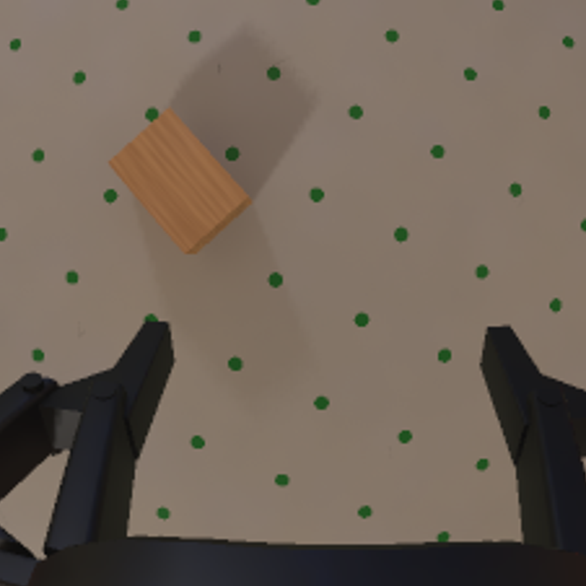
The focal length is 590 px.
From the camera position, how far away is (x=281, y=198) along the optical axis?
249 millimetres

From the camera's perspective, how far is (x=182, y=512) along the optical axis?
0.848 feet

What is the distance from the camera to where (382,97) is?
0.809ft

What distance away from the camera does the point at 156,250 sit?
0.250 metres

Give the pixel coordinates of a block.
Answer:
(180, 182)

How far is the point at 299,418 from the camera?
256 mm
